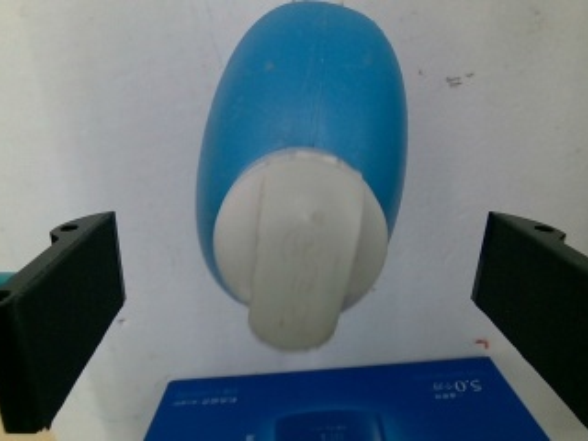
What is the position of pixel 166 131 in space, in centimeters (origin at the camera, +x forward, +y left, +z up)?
(25.2, 8.2, 5.7)

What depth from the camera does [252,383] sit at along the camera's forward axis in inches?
11.71

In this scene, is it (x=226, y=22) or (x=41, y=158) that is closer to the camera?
(x=226, y=22)

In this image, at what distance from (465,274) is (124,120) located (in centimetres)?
25.2

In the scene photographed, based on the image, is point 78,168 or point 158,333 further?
point 158,333

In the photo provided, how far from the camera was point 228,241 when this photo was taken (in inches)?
2.90

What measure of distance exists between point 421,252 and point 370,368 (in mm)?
96

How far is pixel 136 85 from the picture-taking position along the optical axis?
0.796 ft

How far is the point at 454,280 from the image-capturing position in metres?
0.285

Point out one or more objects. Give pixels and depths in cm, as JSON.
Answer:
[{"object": "white flip cap", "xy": [298, 256], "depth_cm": 6.7}]

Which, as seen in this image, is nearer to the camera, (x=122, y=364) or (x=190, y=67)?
(x=190, y=67)

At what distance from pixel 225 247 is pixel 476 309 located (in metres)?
0.267

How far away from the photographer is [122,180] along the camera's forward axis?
10.25 inches

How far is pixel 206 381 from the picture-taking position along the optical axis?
304 mm

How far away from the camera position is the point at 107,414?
32.0cm

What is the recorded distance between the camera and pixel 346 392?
0.917ft

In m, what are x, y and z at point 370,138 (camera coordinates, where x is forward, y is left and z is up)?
(0.090, -0.017, 0.018)

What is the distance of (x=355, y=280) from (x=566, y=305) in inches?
1.64
